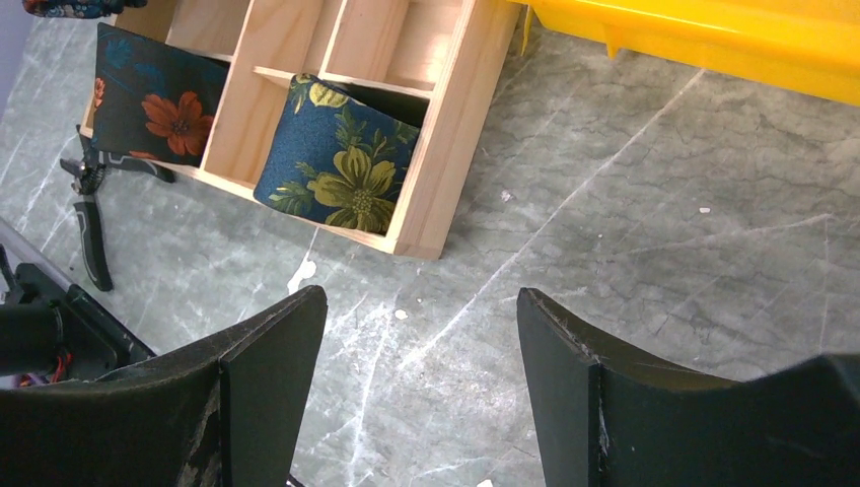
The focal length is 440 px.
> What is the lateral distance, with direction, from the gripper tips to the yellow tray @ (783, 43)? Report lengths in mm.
124 millimeters right
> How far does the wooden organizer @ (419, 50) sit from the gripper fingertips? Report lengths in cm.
19.4 centimeters
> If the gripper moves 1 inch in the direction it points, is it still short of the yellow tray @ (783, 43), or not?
yes
